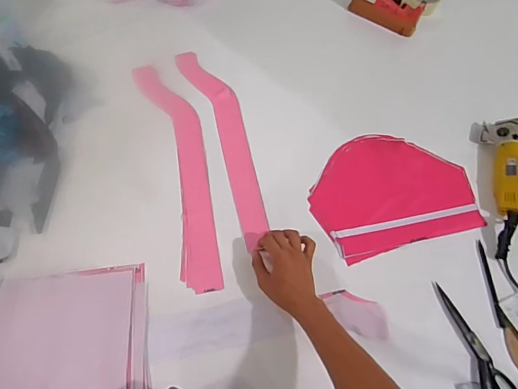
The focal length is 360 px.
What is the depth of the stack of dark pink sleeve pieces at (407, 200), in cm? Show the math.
Endpoints: (311, 213), (464, 169)
True span ≈ 34.3 cm
Apparent span = sqrt((464 - 311)^2 + (213 - 169)^2) = 159 px
Depth = focal length * true span / apparent span = 360 * 34.3 / 159 = 77.7 cm
